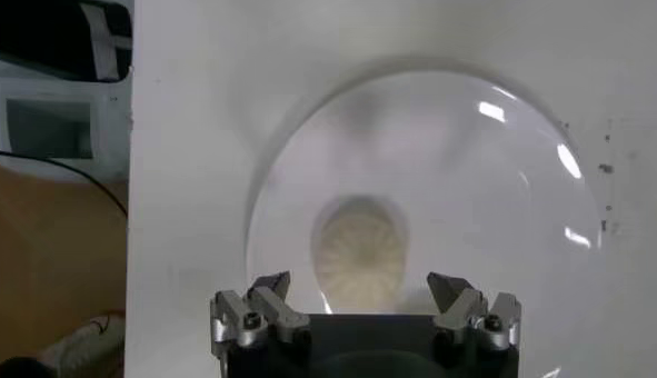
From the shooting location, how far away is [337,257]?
32.5cm

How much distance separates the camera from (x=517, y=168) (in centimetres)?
33.0

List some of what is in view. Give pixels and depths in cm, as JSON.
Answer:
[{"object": "plate", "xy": [484, 177], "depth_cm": 33.1}, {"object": "baozi", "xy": [362, 255], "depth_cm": 32.6}]

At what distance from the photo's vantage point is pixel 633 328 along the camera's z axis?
1.130ft

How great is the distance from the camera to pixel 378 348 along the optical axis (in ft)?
0.460

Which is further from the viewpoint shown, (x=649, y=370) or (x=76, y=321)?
(x=76, y=321)

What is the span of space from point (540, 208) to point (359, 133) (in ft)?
0.613

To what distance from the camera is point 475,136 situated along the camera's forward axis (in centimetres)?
32.6

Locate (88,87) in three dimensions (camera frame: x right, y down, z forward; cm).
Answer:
(-52.3, -22.2, 81.3)

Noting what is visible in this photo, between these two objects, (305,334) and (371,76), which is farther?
(371,76)

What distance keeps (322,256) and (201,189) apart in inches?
4.80

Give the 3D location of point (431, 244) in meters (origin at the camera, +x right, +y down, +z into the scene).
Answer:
(0.096, 0.051, 0.331)

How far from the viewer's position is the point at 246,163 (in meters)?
0.327

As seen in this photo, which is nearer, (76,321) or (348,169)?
(348,169)

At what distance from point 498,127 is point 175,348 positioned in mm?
350

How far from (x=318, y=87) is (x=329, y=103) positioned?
0.115 feet

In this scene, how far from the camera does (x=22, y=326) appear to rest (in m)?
0.978

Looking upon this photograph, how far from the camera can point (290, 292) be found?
0.321 m
